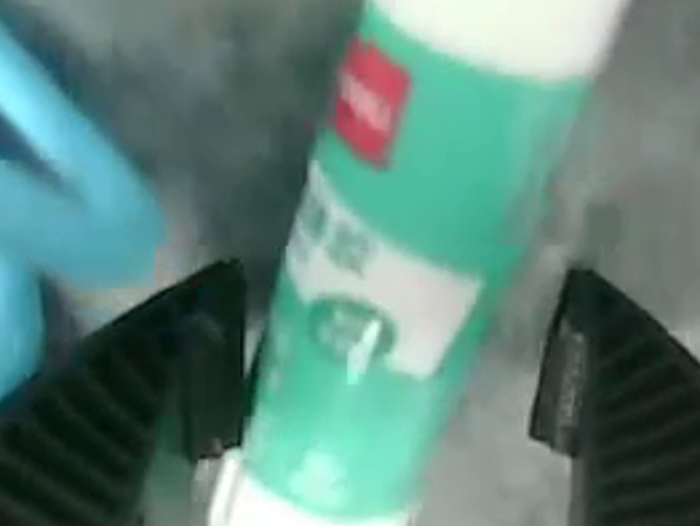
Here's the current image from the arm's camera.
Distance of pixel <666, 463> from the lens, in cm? 10.1
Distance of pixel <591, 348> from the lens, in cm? 11.2
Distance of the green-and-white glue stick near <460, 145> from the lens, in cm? 9.9
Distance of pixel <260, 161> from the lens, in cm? 12.0
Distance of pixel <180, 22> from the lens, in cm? 11.3
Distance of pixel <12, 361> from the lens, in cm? 12.3
